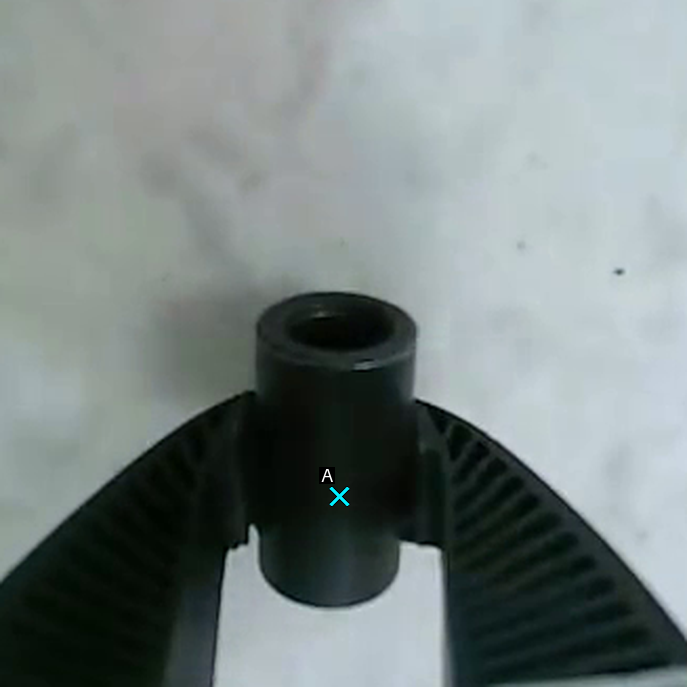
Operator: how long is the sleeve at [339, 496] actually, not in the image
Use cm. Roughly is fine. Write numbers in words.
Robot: Four centimetres
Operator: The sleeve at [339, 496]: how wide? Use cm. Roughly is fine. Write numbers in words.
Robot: Two centimetres
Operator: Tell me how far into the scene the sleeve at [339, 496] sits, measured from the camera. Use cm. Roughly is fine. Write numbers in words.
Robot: Eleven centimetres
